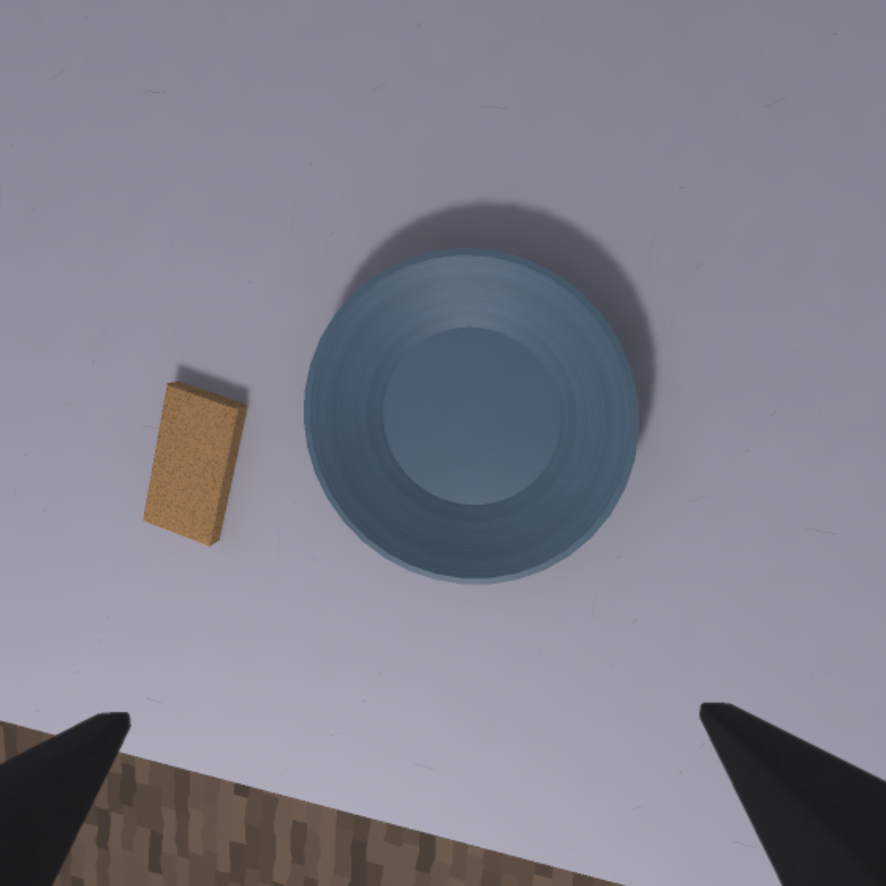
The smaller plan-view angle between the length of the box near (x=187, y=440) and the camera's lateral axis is 74 deg.
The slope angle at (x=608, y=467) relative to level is 33 deg.
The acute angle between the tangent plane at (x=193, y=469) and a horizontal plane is 0 deg.
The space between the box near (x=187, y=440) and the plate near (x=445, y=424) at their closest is 4.1 centimeters.
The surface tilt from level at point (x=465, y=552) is 33 deg.
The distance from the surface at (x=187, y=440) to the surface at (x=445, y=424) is 13.3 centimeters.
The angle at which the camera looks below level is 73 deg.
